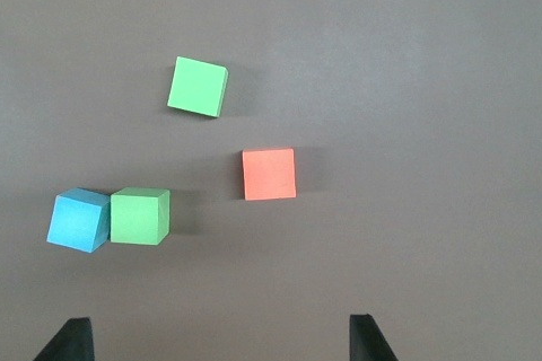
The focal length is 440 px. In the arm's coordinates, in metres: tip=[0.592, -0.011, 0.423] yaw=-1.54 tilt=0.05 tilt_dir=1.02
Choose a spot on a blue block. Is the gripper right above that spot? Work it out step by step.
Blue block: at (81, 211)
Spot straight below the gripper: (252, 185)
Gap right in the image ≈ -0.211 m
Gap up in the image ≈ -0.031 m
Image right, in the arm's axes = (cos(yaw), sin(yaw)) = (cos(-1.54), sin(-1.54)) = (0.031, -1.000)
Image up, in the arm's axes = (-sin(yaw), cos(yaw)) = (1.000, 0.031)
Move = gap right · image right + gap up · image up = -0.211 · (0.031, -1.000) + (-0.031) · (1.000, 0.031) = (-0.038, 0.210) m
New position = tip + move = (0.592, -0.011) + (-0.038, 0.210) = (0.554, 0.199) m
Distance to move = √((-0.038)² + 0.210²) = 0.213 m
Lined up (within 0.02 m)? 0.213 ≥ 0.02, so no
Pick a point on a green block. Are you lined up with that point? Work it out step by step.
Green block: at (139, 209)
Spot straight below the gripper: (252, 185)
Gap right in the image ≈ -0.139 m
Gap up in the image ≈ -0.028 m
Image right, in the arm's axes = (cos(yaw), sin(yaw)) = (cos(-1.54), sin(-1.54)) = (0.031, -1.000)
Image up, in the arm's axes = (-sin(yaw), cos(yaw)) = (1.000, 0.031)
Move = gap right · image right + gap up · image up = -0.139 · (0.031, -1.000) + (-0.028) · (1.000, 0.031) = (-0.032, 0.138) m
New position = tip + move = (0.592, -0.011) + (-0.032, 0.138) = (0.560, 0.127) m
Distance to move = √((-0.032)² + 0.138²) = 0.142 m
Lined up (within 0.02 m)? 0.142 ≥ 0.02, so no
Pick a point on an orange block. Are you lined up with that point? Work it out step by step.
Orange block: at (269, 173)
Spot straight below the gripper: (252, 185)
Gap right in the image ≈ 0.020 m
Gap up in the image ≈ 0.014 m
Image right, in the arm's axes = (cos(yaw), sin(yaw)) = (cos(-1.54), sin(-1.54)) = (0.031, -1.000)
Image up, in the arm's axes = (-sin(yaw), cos(yaw)) = (1.000, 0.031)
Move = gap right · image right + gap up · image up = 0.020 · (0.031, -1.000) + 0.014 · (1.000, 0.031) = (0.015, -0.020) m
New position = tip + move = (0.592, -0.011) + (0.015, -0.020) = (0.607, -0.031) m
Distance to move = √(0.015² + (-0.020)²) = 0.025 m
Lined up (within 0.02 m)? 0.025 ≥ 0.02, so no
